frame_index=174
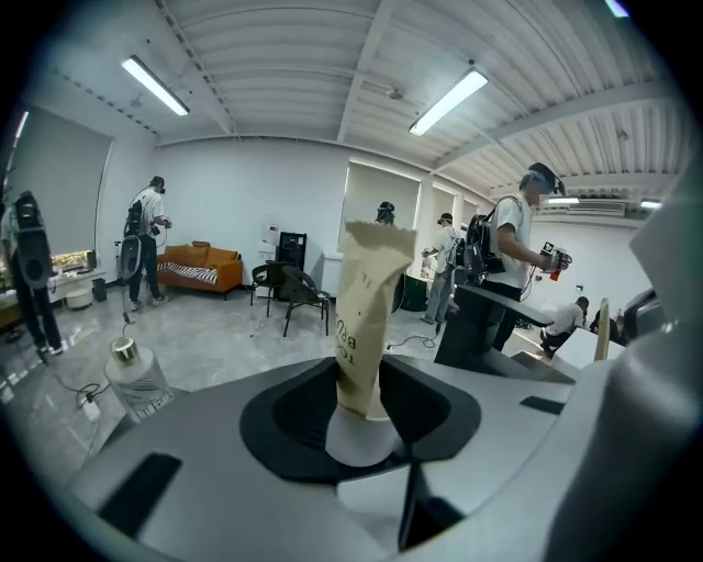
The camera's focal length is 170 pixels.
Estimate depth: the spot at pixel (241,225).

7.6ft

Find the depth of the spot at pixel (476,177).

8.9ft

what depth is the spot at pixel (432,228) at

10.7ft

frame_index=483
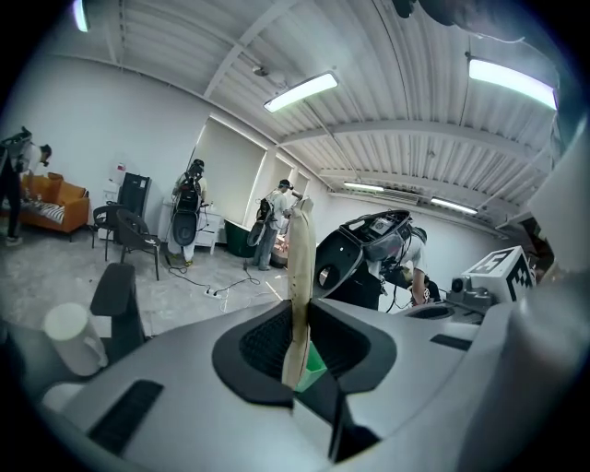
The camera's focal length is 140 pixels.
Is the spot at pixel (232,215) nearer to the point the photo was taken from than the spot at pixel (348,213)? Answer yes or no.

yes

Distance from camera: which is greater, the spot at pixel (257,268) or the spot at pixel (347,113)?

the spot at pixel (257,268)

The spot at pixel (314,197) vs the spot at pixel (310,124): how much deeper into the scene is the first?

8.3ft

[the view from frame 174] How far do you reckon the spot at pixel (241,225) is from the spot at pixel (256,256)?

1.9ft

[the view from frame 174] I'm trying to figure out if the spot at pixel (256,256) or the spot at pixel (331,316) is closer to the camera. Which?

the spot at pixel (331,316)

